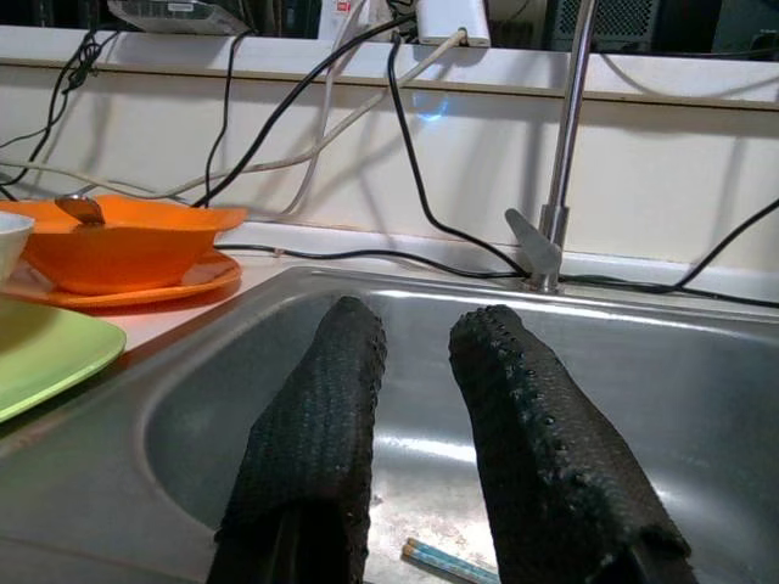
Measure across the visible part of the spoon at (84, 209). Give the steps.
Physical size ≈ 3.1 cm
Edge pixels: (62, 195), (104, 222)
Apparent size = √((104 - 62)² + (222 - 195)²) = 50 px
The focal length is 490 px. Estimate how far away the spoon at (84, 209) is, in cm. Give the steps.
Depth = focal length × physical size / apparent size = 490 × 3.1 / 50 = 30.4 cm
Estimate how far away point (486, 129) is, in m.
0.541
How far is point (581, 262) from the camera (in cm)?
55.0
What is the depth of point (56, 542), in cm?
12.9
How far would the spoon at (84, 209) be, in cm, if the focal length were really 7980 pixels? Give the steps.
Depth = focal length × physical size / apparent size = 7980 × 3.1 / 50 = 494.8 cm
